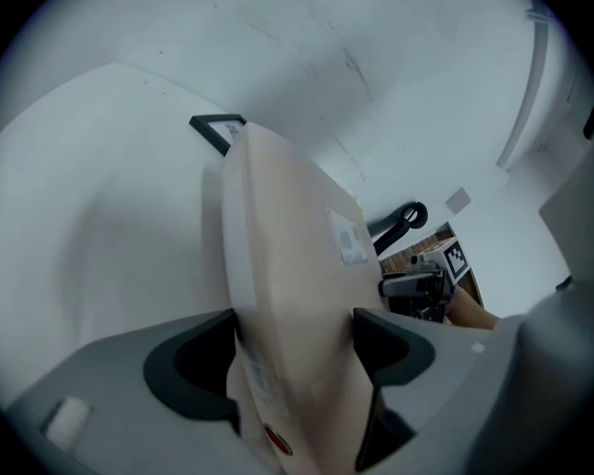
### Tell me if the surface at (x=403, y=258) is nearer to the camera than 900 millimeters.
Nope.

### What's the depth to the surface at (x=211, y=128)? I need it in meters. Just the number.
0.184

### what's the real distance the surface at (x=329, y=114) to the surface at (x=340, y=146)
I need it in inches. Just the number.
4.6

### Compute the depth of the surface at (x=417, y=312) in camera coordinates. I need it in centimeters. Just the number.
19.1

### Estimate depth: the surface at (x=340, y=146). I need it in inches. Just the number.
16.8

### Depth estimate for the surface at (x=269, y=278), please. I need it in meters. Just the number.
0.064

